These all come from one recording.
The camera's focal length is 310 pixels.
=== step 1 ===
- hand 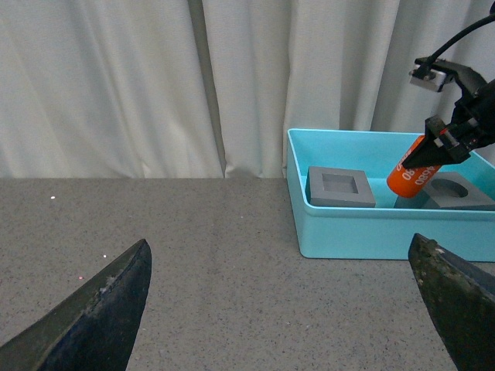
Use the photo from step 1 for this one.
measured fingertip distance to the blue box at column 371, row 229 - 343 millimetres
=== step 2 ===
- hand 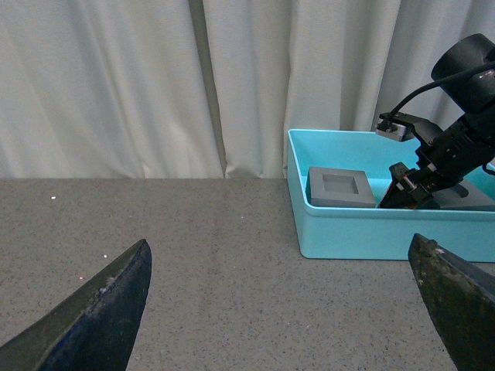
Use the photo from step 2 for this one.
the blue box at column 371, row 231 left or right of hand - Right
